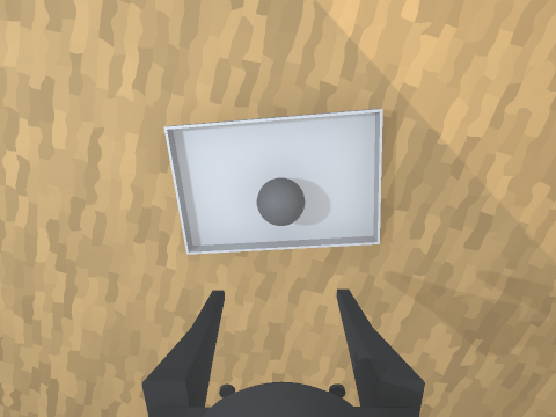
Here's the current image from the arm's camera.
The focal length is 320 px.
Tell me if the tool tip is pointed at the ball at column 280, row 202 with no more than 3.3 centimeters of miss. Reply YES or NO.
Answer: YES
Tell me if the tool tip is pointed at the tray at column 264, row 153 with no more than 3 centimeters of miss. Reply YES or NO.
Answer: NO
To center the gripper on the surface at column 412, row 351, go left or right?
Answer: I'd say right.
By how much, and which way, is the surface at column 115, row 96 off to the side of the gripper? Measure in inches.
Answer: 5.8 inches to the left, approximately.
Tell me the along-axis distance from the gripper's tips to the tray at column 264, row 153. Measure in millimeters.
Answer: I'd say 140 millimeters.
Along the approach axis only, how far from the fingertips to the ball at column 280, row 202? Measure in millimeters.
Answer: The ball at column 280, row 202: 97 millimeters.
